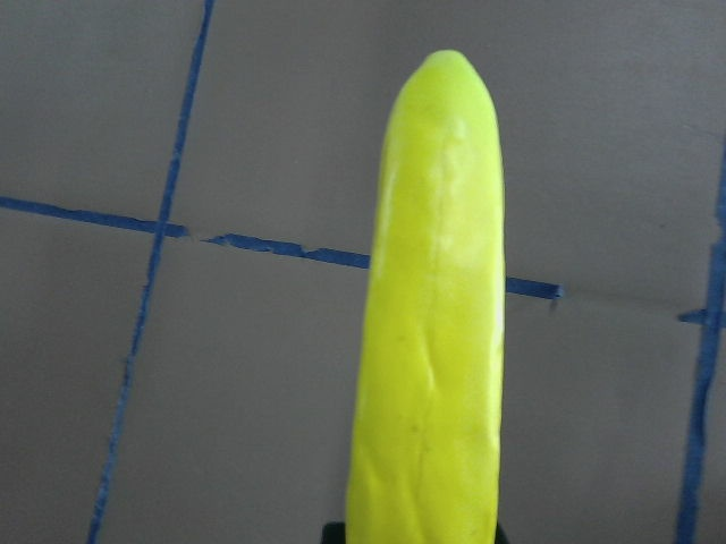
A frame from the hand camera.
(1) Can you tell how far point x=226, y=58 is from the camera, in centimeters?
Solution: 43.3 centimeters.
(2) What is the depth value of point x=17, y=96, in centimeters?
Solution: 49.1 centimeters.
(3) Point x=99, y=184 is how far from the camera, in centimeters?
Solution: 45.1 centimeters.
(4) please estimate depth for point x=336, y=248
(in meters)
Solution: 0.385 meters.
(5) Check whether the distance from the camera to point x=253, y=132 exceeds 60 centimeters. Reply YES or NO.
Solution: NO.
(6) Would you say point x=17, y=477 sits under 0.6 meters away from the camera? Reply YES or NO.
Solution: YES.
